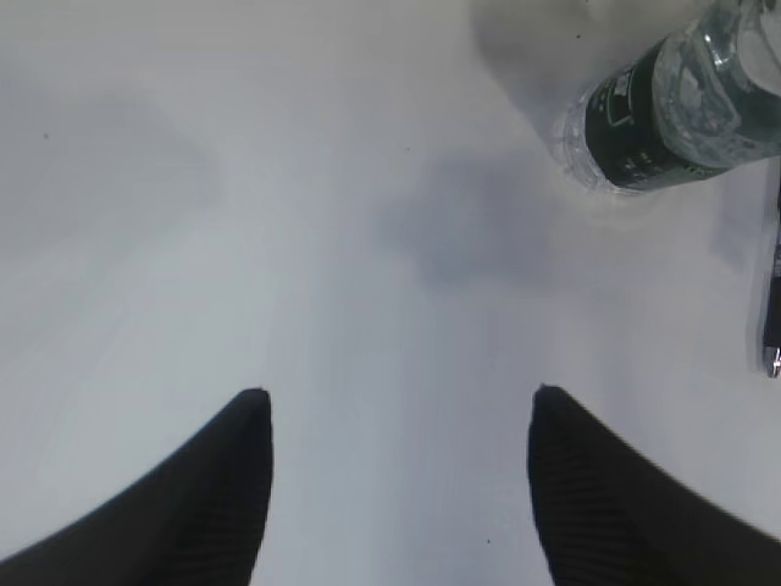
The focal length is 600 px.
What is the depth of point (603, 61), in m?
0.30
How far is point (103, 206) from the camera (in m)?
0.26
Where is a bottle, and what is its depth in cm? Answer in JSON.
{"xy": [692, 112], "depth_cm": 20.7}
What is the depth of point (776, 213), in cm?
31.7
